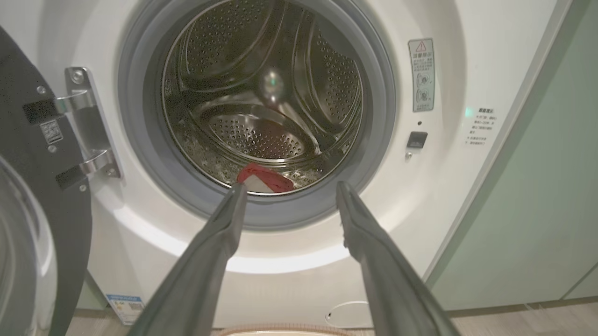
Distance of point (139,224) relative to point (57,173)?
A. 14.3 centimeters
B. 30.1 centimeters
A
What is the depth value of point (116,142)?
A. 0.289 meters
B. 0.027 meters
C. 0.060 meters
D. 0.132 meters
A
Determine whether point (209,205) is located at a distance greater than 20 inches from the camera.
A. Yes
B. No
B
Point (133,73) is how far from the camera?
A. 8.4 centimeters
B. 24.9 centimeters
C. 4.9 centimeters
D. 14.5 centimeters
B
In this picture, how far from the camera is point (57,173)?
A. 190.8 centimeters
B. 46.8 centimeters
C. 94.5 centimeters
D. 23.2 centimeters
D
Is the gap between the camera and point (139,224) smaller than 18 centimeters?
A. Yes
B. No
B
